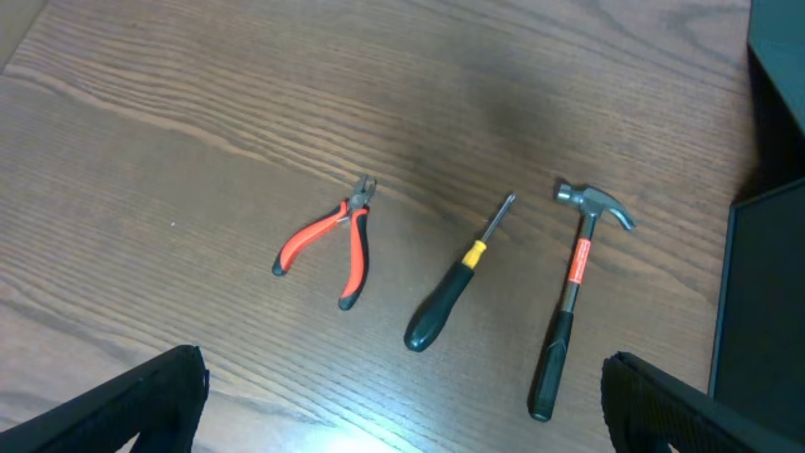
Distance from the fingertips to the small hammer: twenty-nine centimetres.
The black-handled screwdriver located at <429, 320> appears at a camera distance of thirty-one centimetres.
To grasp the black-handled screwdriver located at <429, 320>, the jaws have to slide right.
